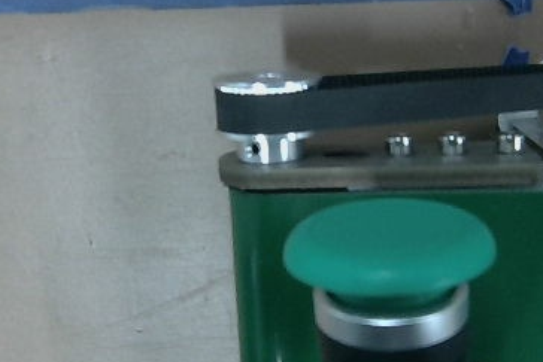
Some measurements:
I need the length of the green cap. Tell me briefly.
Best guess, 0.042 m.
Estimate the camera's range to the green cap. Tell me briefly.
Maybe 0.132 m.
